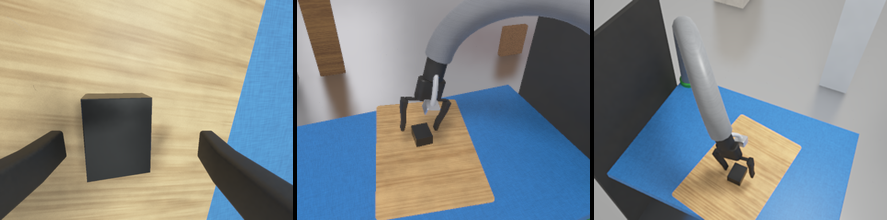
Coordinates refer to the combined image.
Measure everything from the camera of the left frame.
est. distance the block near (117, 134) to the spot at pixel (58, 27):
0.09 m.
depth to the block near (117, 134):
0.11 m.
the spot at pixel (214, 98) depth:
0.17 m.
